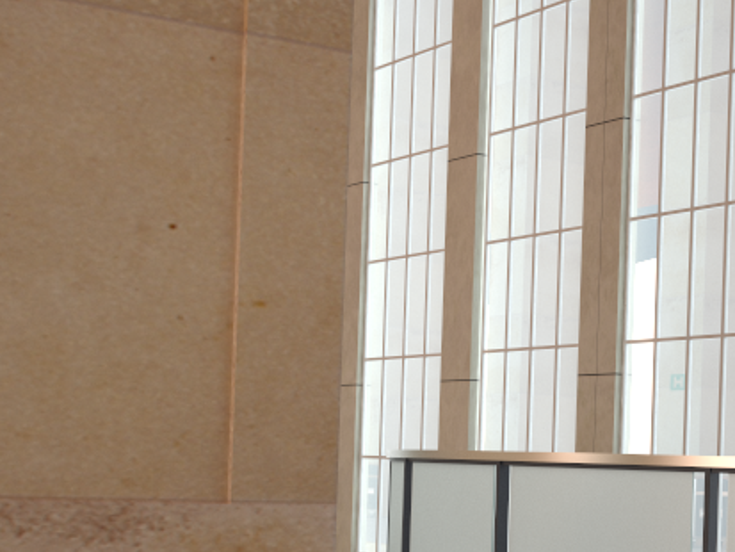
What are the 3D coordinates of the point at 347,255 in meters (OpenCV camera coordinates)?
(-0.34, -0.34, 27.75)

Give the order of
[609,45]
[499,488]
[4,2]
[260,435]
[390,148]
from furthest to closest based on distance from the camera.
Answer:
[390,148], [609,45], [499,488], [260,435], [4,2]

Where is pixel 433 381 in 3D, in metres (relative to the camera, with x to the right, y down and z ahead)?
(1.06, 1.71, 25.42)

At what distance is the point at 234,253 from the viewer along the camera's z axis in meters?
6.99

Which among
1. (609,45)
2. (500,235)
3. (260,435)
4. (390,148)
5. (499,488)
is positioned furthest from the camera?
(390,148)

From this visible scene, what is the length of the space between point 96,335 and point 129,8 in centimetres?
140

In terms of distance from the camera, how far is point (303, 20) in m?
7.25

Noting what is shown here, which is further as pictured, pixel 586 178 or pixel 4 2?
pixel 586 178

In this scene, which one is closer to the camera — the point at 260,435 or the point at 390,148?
the point at 260,435

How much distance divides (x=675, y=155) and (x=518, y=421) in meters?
4.73

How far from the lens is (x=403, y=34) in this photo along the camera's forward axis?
27149 millimetres

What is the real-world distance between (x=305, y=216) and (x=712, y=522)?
17.9 ft

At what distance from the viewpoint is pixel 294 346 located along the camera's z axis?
7.08m

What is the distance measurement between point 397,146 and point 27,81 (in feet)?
67.4

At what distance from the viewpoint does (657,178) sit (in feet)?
70.3

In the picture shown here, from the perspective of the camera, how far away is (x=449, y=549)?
14271 millimetres

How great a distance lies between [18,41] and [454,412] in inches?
729

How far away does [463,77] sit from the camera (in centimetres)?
2525

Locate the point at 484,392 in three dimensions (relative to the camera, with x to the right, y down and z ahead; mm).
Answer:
(1808, 1798, 24225)

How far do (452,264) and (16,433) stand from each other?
1885 cm

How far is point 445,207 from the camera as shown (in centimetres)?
2559

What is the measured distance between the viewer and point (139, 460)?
666 cm

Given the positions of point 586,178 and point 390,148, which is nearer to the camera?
point 586,178
